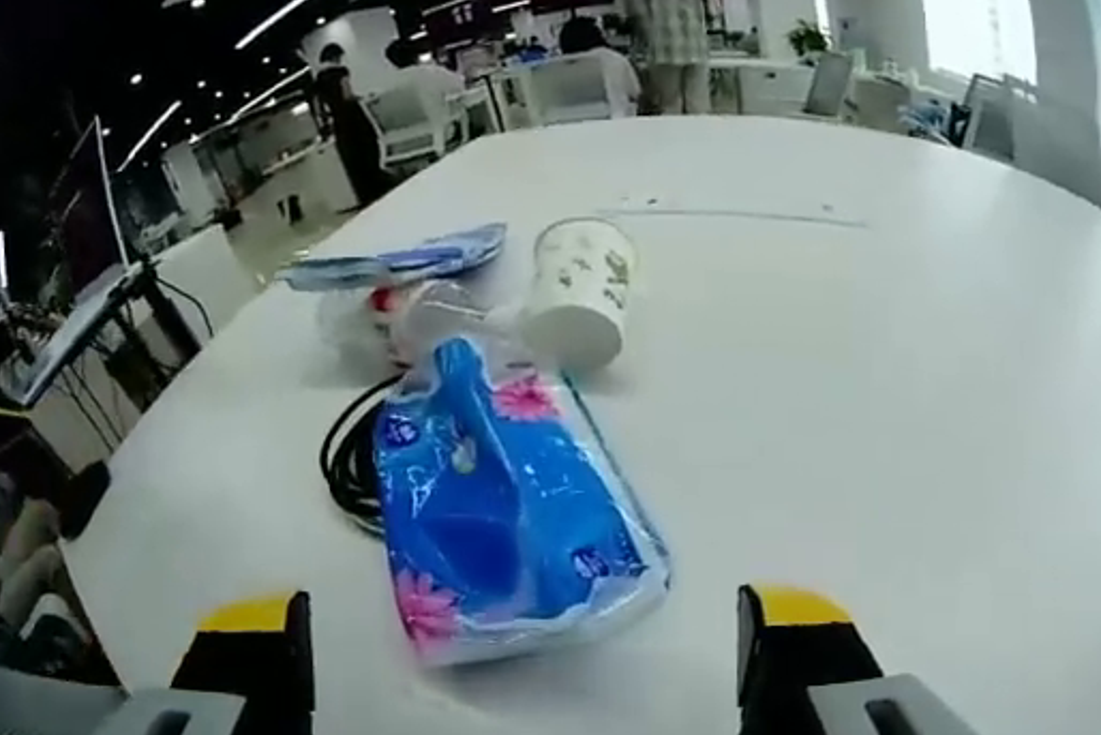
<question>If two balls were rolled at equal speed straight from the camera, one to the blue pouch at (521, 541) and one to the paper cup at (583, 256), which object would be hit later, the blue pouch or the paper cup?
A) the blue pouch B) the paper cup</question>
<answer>B</answer>
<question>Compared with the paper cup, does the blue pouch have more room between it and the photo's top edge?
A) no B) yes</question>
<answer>B</answer>
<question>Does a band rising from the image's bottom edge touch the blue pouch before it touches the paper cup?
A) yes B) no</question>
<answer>A</answer>
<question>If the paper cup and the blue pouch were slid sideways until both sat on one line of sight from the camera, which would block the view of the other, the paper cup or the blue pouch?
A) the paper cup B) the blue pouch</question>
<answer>B</answer>
